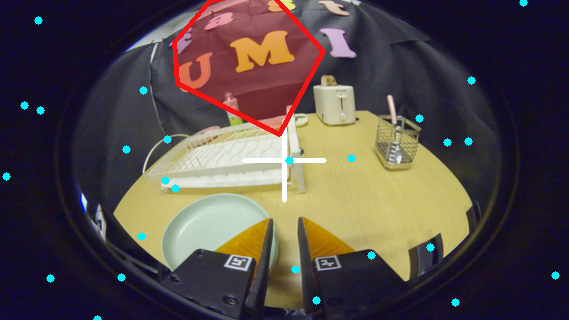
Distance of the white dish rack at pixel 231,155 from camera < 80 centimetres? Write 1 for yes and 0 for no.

1

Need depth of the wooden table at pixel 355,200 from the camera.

21.5 centimetres

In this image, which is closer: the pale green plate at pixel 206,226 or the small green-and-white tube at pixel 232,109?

the pale green plate

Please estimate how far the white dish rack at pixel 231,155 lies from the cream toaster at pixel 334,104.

39.0 centimetres

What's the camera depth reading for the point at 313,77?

64.9 centimetres

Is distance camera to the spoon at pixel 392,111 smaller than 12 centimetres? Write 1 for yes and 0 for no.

0

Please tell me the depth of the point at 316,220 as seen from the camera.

19.4 centimetres

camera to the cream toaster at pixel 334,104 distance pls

44.3 centimetres

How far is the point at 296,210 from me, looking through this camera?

21.7 centimetres

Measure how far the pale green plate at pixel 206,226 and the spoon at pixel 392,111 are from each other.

46.3 centimetres

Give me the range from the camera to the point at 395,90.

59.7 centimetres

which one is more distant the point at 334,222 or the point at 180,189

the point at 180,189

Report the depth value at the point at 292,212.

21.4 centimetres

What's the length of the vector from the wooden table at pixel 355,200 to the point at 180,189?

41.3 centimetres

